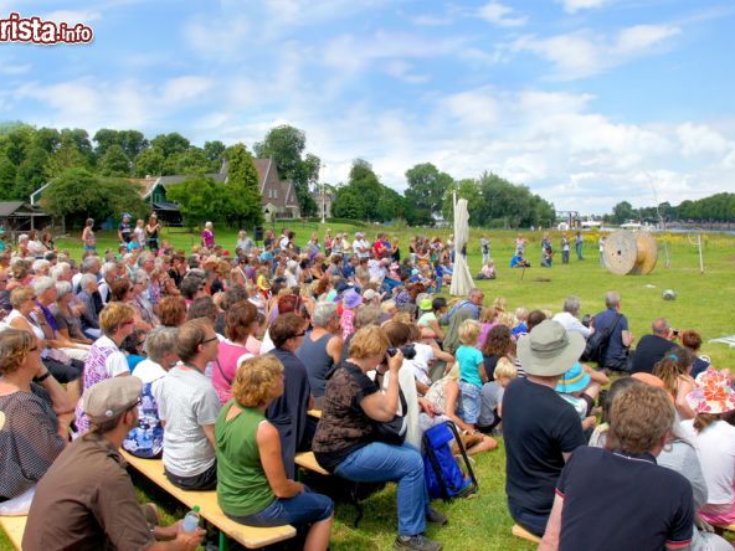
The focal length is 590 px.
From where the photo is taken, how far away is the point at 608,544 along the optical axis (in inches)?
103

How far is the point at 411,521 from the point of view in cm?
437

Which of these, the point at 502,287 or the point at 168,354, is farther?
the point at 502,287

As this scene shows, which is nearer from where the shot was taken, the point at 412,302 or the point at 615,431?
the point at 615,431

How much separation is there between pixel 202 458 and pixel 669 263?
97.7 feet

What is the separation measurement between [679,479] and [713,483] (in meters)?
1.82

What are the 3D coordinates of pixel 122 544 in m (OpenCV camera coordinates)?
(-1.11, 1.22, 2.65)

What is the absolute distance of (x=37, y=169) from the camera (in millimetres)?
69108

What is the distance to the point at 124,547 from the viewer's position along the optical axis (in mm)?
2656

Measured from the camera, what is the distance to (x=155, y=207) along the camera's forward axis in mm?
58182

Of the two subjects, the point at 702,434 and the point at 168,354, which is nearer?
the point at 702,434

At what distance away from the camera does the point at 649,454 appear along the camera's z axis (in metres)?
2.81

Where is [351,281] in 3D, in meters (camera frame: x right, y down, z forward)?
(-0.38, 0.14, 14.49)

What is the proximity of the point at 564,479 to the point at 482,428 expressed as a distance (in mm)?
3941

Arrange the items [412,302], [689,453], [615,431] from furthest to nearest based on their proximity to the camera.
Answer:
[412,302], [689,453], [615,431]

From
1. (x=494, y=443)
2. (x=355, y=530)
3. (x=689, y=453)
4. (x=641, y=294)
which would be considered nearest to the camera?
(x=689, y=453)

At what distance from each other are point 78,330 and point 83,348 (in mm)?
658

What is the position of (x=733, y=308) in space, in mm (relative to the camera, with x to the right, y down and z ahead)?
(9519, 859, 15641)

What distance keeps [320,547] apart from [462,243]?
13.5m

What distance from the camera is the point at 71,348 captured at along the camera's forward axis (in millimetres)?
7325

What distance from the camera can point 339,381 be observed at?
4.27 meters

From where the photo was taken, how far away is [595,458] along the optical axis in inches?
109

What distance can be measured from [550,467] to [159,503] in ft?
10.7
